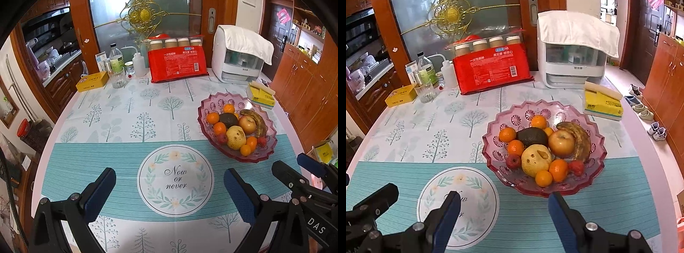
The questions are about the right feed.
Operator: Next: the yellow tin near (400, 96) or the avocado near (532, 136), which is closer to the camera?
Robot: The avocado.
Operator: Next: the browned banana near (580, 138) or the yellow tissue pack near (603, 104), which is closer to the camera?
Robot: The browned banana.
Operator: Next: the white appliance near (573, 68) or the yellow pear near (536, 160), which is closer to the camera?
Robot: The yellow pear.
Operator: distance camera the apple near (561, 143)
Measure in centimetres.
Robot: ~34.8 centimetres.
Operator: width of the yellow pear near (536, 160) (centimetres)?
Robot: ~7.0 centimetres.
